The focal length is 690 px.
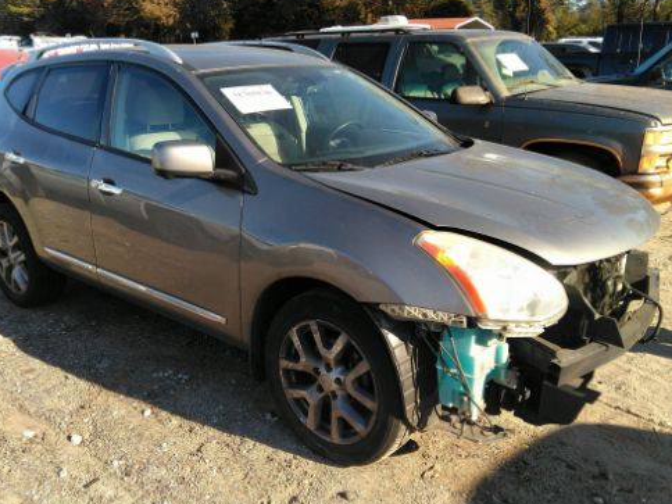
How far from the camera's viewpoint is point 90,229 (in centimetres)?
392

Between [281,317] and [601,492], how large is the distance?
1.50 meters

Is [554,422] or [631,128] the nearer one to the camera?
[554,422]

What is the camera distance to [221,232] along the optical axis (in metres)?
3.19

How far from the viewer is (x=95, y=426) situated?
341cm

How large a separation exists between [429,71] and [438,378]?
4457 millimetres

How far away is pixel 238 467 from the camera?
3104 millimetres

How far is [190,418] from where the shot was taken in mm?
3489

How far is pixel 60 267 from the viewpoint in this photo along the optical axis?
4.35 m

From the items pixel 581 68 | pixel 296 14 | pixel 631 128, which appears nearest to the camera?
pixel 631 128

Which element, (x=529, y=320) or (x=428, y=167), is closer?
(x=529, y=320)

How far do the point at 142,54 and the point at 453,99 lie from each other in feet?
10.4

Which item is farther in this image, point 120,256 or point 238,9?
point 238,9

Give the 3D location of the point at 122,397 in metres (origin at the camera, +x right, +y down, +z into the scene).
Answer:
(-1.14, 0.78, 3.68)

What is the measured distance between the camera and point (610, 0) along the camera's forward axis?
39672 millimetres

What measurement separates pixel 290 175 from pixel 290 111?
627 millimetres

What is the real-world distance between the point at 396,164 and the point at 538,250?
0.96 meters

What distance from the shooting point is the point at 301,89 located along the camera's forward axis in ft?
12.5

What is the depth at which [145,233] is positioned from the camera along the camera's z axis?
3556 millimetres

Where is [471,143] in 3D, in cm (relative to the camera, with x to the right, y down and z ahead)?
(79, -64, 409)

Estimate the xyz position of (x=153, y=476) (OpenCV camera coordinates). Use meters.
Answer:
(-0.80, 0.98, 3.04)

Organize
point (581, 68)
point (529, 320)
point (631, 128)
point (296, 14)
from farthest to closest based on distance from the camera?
point (296, 14) > point (581, 68) > point (631, 128) > point (529, 320)

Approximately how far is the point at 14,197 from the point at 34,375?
1295mm
